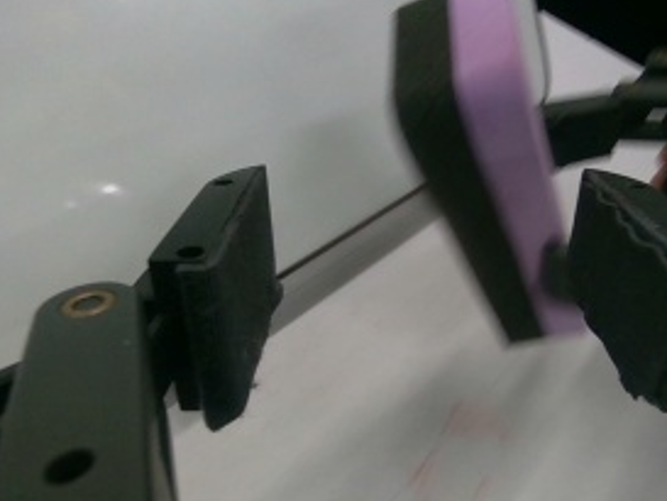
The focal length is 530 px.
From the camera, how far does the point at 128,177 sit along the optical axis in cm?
17.8

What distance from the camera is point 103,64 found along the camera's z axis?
6.76 inches

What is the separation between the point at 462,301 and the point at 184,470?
142 mm

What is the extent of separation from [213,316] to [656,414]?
0.234 m

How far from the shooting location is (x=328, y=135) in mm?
225

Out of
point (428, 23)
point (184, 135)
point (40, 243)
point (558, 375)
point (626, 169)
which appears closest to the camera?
point (428, 23)

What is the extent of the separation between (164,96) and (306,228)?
0.072m

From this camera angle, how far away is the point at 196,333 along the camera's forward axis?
0.077 meters

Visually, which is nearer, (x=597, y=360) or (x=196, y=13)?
(x=196, y=13)

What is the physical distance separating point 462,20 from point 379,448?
15.4cm

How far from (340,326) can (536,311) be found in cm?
10.2

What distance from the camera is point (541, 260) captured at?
0.136 m

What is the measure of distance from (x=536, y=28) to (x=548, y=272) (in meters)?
0.241

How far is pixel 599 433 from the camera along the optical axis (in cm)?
21.7

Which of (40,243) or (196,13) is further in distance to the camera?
(196,13)

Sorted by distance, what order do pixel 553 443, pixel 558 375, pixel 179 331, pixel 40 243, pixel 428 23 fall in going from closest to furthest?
pixel 179 331, pixel 428 23, pixel 40 243, pixel 553 443, pixel 558 375

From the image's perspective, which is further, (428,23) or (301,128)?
(301,128)

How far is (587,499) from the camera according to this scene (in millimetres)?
198

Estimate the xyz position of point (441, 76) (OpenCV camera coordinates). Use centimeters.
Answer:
(2.3, -3.7, 11.1)

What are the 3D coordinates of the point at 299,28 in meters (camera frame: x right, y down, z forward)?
(-0.013, -0.088, 0.214)

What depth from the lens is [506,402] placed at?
0.222 meters

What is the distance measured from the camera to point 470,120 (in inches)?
4.36

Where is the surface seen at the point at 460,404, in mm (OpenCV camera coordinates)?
(54, 65, 218)
